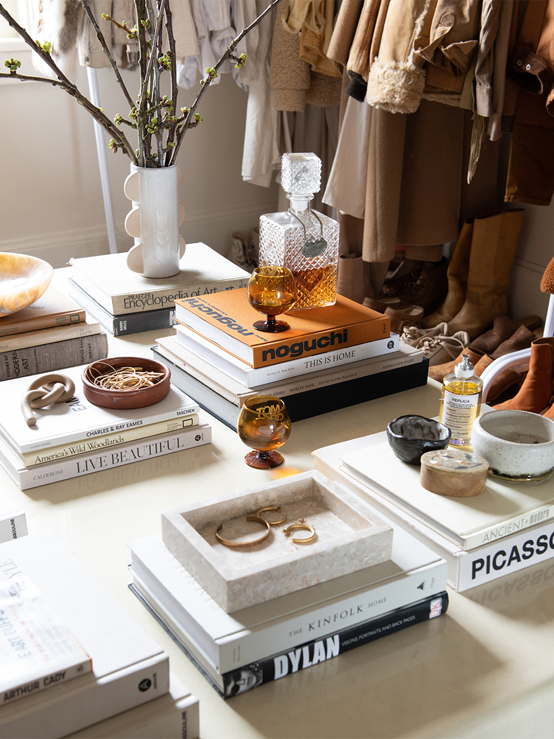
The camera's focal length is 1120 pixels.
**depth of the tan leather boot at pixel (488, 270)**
2.80m

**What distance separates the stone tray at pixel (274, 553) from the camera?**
1.25m

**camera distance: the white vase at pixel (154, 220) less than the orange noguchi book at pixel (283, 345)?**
No

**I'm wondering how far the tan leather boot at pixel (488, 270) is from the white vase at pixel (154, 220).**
1.15m

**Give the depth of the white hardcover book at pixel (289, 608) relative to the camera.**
1.19m

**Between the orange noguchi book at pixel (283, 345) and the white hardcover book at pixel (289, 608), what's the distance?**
0.49m

